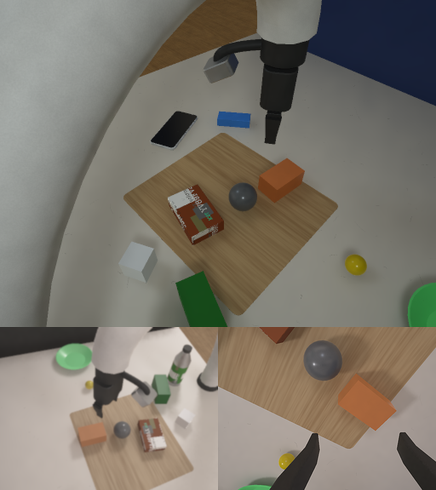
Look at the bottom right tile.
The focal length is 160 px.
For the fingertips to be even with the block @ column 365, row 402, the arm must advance 13.0 centimeters.
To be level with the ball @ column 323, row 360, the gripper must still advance 11.4 centimeters.
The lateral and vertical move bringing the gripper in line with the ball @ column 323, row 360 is 3.8 centimeters left and 4.1 centimeters up.
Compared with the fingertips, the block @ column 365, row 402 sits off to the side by 2.3 centimeters right.
